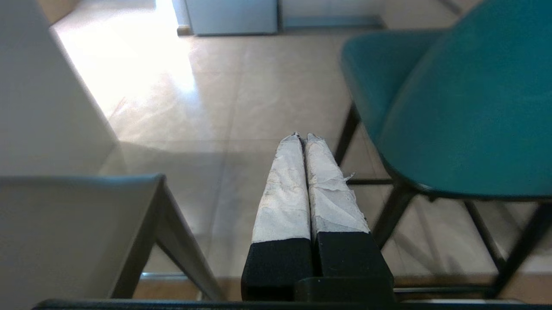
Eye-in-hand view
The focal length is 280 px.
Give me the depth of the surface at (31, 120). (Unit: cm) about 81.7 cm
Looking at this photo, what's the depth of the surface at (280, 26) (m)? about 1.994 m
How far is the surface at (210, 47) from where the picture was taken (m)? about 1.876 m
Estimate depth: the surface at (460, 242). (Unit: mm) about 887 mm
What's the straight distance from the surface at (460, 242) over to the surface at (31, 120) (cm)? about 137.4 cm
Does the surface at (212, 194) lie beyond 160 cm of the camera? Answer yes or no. no
